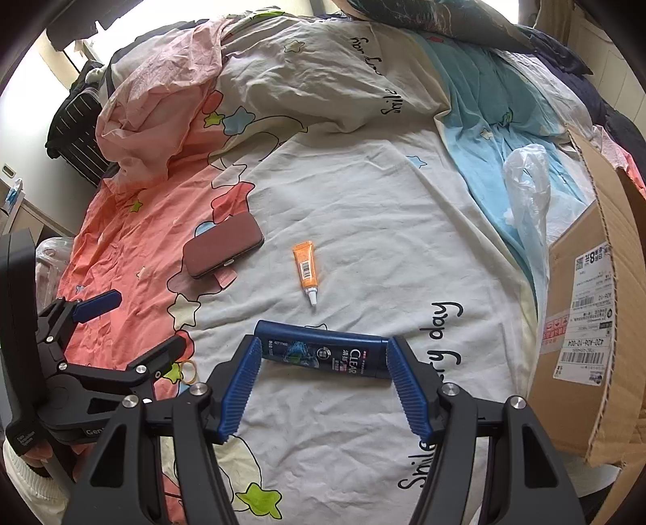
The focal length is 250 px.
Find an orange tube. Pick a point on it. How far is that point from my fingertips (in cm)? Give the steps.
Where the fingertips would meet: at (325, 344), depth ≈ 12.9 cm
Orange tube: at (307, 268), depth ≈ 26.9 cm
Ahead = object depth − fingertip depth = 26.9 − 12.9 = 14.0 cm
Right of the fingertips ≈ -1.9 cm
Down from the fingertips ≈ -4.5 cm
Straight-line distance = √(ahead² + right² + down²) = √(14.0² + (-1.9)² + (-4.5)²) = 14.8 cm
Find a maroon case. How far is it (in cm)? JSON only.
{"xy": [222, 250], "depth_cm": 28.7}
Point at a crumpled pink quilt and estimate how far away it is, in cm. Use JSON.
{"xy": [162, 121], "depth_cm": 31.5}
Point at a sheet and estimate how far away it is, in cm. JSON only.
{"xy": [384, 226], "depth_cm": 27.8}
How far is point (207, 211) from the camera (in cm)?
34.2
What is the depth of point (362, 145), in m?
0.328
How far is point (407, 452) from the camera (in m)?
0.187
